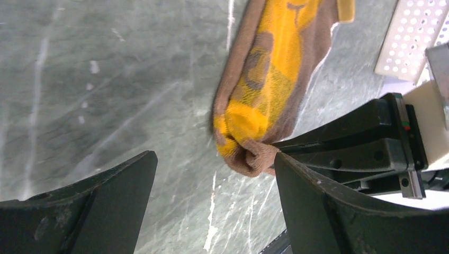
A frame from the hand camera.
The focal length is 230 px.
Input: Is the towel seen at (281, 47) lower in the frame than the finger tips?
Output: No.
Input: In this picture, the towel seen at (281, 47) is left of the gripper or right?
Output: Right.
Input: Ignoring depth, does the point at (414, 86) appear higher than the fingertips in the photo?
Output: Yes.
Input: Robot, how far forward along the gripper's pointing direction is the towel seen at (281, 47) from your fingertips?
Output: 10.9 cm.
